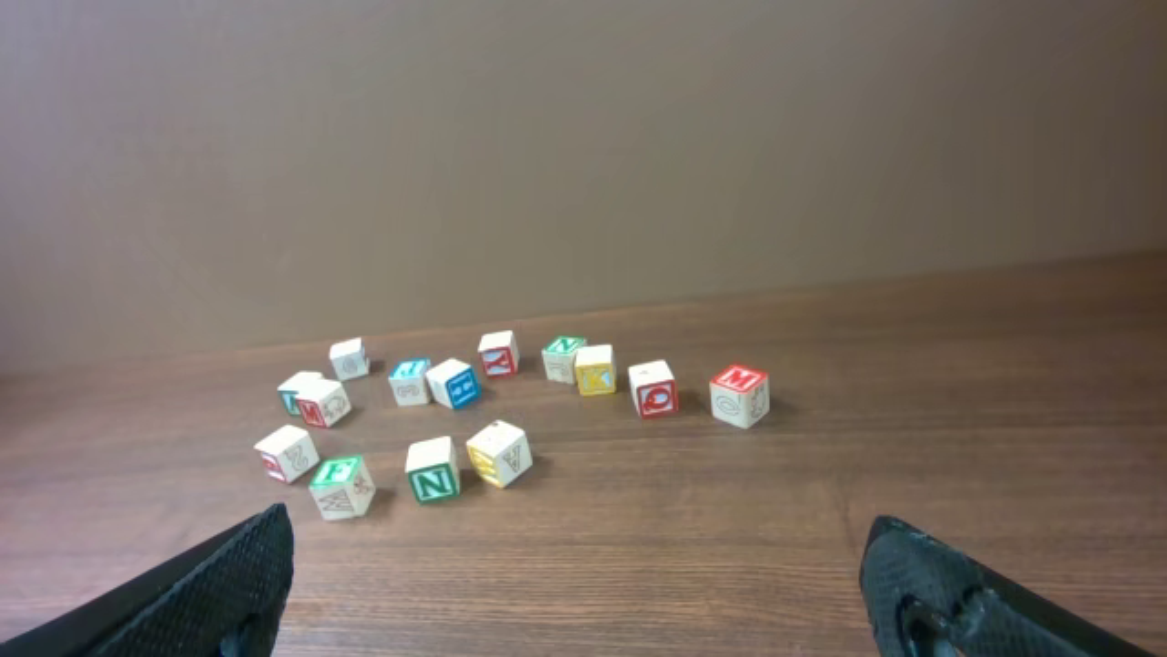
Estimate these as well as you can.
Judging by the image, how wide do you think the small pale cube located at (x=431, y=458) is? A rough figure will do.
~34 mm
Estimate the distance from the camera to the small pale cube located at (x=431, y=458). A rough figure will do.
~391 mm
